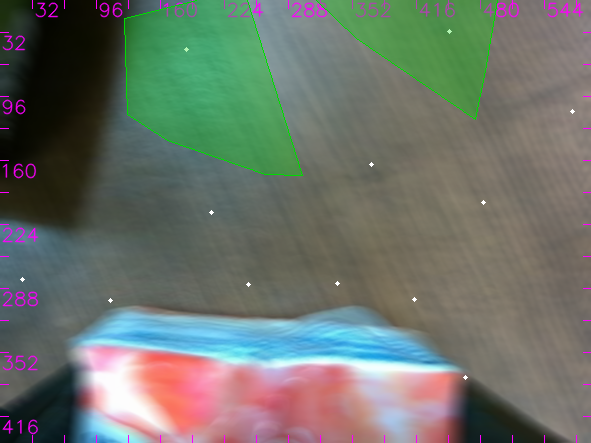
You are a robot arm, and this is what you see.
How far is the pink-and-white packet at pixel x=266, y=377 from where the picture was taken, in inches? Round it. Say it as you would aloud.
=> Three inches.
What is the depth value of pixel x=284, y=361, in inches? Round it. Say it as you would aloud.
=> Three inches.
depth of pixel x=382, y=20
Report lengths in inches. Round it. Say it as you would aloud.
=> Four inches.
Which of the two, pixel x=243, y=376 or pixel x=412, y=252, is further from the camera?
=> Pixel x=412, y=252.
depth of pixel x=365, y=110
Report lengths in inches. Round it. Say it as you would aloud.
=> Four inches.
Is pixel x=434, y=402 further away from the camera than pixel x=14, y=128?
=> No.
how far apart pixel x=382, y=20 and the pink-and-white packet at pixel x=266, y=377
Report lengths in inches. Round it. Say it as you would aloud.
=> Four inches.
